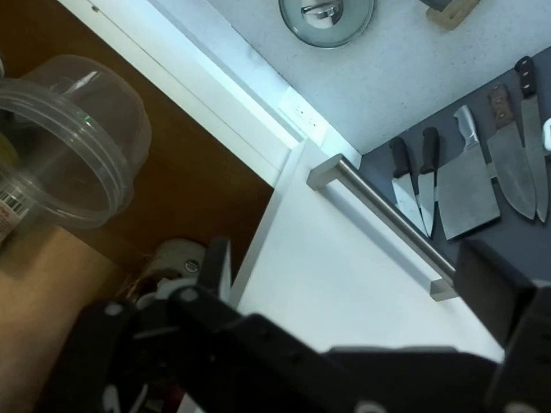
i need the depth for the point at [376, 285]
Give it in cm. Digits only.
33.5
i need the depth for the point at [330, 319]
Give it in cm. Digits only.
28.7
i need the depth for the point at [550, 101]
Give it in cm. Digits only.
62.2
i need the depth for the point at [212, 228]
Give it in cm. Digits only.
39.6
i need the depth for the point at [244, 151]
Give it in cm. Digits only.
32.7
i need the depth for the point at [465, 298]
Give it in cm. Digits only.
15.5
